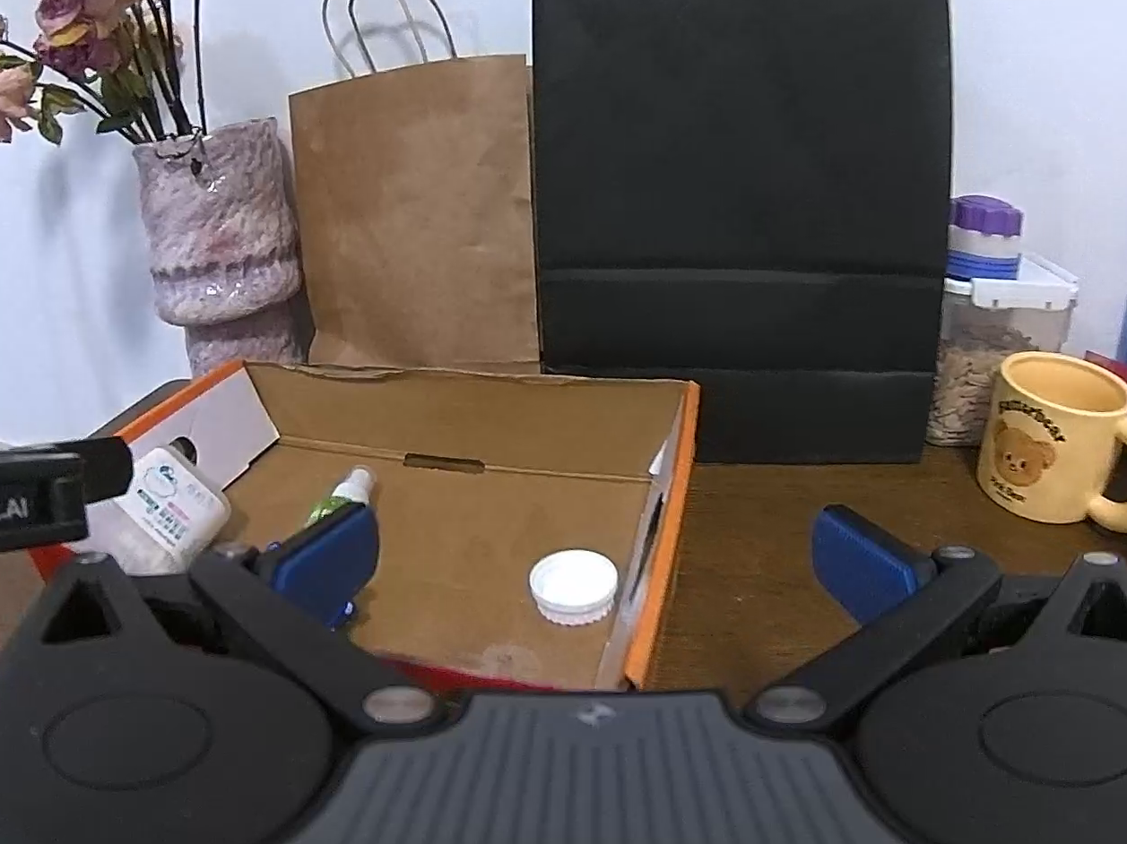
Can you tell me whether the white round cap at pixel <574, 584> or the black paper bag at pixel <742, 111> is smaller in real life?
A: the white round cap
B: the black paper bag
A
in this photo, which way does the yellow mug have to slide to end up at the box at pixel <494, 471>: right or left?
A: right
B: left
B
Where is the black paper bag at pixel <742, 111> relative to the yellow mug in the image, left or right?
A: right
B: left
B
